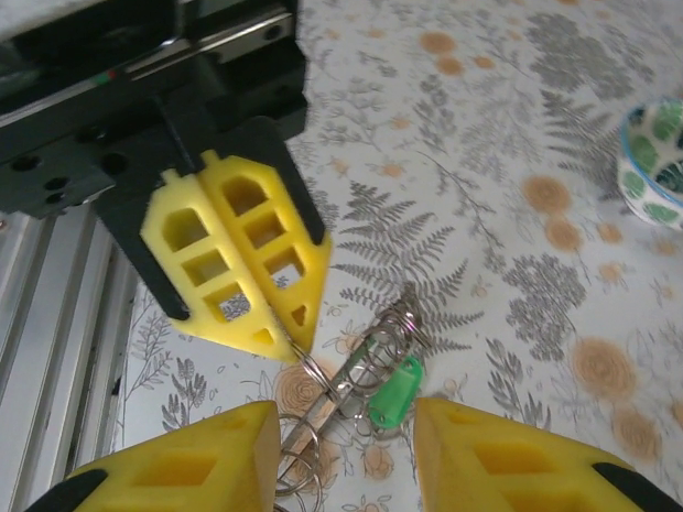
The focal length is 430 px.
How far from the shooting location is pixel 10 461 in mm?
238

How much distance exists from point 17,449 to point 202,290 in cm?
21.6

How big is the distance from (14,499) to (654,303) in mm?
423

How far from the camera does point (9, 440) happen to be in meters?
0.243

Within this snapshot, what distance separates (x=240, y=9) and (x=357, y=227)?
221 millimetres

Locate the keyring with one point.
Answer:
[357, 372]

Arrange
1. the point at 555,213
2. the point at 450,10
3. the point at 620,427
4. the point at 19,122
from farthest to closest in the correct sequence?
1. the point at 450,10
2. the point at 555,213
3. the point at 620,427
4. the point at 19,122

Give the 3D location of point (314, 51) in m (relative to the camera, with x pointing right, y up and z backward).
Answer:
(-0.028, 0.211, -0.442)

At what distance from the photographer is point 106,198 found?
0.365ft

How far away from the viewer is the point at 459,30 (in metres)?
0.476

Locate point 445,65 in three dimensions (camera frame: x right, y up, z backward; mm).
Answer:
(107, 196, -441)

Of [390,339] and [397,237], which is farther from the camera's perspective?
[397,237]

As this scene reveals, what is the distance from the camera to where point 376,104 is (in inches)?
15.92

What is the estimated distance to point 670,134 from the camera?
35.6 centimetres

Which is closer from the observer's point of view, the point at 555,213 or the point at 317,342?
the point at 317,342

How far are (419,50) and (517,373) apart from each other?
1.128 ft

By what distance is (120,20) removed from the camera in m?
0.079

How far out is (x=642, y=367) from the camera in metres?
0.284
